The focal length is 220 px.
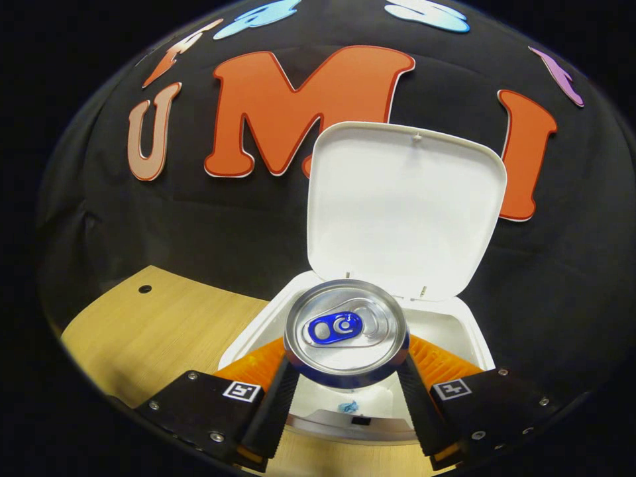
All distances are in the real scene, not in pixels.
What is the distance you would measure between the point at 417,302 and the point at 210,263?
0.486 metres

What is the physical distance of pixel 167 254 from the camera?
1.756ft

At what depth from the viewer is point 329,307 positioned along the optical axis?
0.346 feet

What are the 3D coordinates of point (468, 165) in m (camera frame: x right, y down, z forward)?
(0.125, -0.073, 0.137)

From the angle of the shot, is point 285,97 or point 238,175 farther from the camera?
point 238,175

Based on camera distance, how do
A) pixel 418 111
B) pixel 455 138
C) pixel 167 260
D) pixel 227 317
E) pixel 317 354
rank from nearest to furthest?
pixel 317 354 < pixel 455 138 < pixel 418 111 < pixel 227 317 < pixel 167 260

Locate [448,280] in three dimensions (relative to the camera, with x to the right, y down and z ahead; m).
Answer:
(0.133, 0.049, 0.184)

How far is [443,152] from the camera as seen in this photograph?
142 millimetres

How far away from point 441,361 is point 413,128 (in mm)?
192

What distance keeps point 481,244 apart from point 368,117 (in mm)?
236

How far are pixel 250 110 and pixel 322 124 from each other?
125 mm

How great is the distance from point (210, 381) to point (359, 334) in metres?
0.080

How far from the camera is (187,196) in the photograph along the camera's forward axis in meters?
0.393

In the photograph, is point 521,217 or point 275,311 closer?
point 275,311

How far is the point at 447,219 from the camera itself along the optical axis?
0.539 ft

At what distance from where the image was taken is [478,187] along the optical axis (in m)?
0.140

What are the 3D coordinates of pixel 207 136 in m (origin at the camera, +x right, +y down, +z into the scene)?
(-0.210, -0.211, 0.309)

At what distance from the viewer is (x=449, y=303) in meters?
0.188

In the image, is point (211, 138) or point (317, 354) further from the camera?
point (211, 138)

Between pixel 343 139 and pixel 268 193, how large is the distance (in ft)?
0.691

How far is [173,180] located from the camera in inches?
14.95

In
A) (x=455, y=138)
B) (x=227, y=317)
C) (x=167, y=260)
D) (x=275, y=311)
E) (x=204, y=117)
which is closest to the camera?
(x=455, y=138)

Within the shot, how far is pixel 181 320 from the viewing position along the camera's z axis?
1.368ft
